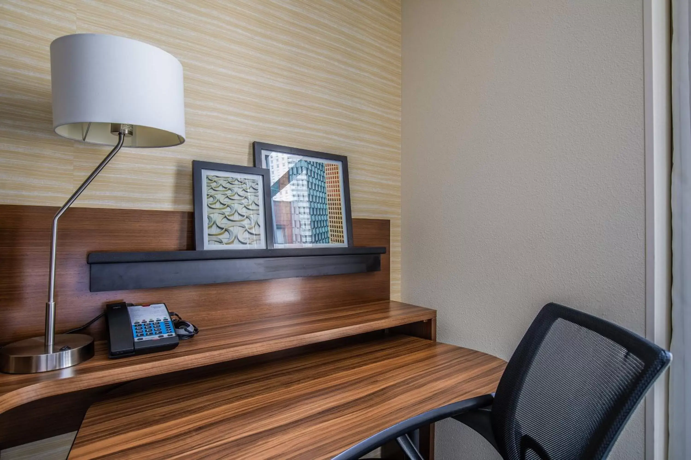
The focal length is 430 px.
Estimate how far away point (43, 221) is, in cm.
118.2
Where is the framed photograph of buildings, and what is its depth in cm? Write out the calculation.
Pixel: (307, 196)
Edge pixels: (275, 145), (333, 245)
Apparent span = sqrt((333 - 275)^2 + (245 - 145)^2) = 116 px
True span: about 45.4 cm
Distance = focal length * true span / apparent span = 430 * 45.4 / 116 = 168.3 cm
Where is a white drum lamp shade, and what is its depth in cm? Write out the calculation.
Pixel: (115, 90)
Edge pixels: (50, 67), (183, 114)
Apparent span = sqrt((183 - 50)^2 + (114 - 67)^2) = 141 px
True span: about 33.2 cm
Distance = focal length * true span / apparent span = 430 * 33.2 / 141 = 101.2 cm
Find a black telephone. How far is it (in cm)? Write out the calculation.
Pixel: (139, 329)
Edge pixels: (108, 328), (175, 330)
Apparent span = sqrt((175 - 108)^2 + (330 - 328)^2) = 67 px
True span: about 18.4 cm
Distance = focal length * true span / apparent span = 430 * 18.4 / 67 = 118.1 cm
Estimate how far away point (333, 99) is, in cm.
179.3
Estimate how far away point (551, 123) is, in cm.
143.5
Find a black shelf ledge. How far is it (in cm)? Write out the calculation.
Pixel: (224, 265)
Edge pixels: (91, 271), (379, 259)
Apparent span = sqrt((379 - 91)^2 + (271 - 259)^2) = 288 px
True span: about 93.1 cm
Distance = focal length * true span / apparent span = 430 * 93.1 / 288 = 139.0 cm
